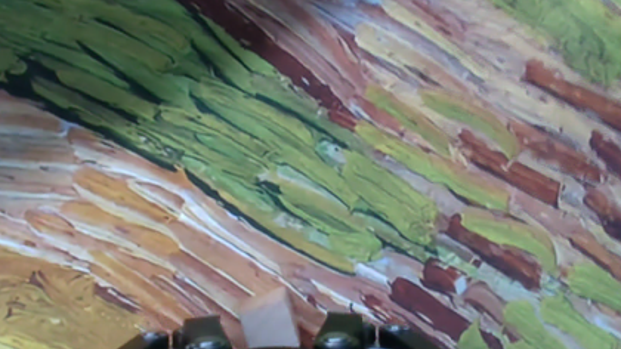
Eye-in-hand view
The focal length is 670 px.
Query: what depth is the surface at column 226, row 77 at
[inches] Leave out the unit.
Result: 10.7
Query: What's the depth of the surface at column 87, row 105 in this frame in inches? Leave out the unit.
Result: 10.6
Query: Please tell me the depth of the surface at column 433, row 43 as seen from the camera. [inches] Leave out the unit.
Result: 10.9
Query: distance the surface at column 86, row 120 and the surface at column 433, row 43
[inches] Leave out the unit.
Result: 5.8
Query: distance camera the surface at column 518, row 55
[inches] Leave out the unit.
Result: 10.9
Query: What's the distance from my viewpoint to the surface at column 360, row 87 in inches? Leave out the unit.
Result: 10.8
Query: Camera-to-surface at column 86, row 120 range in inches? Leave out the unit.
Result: 10.6
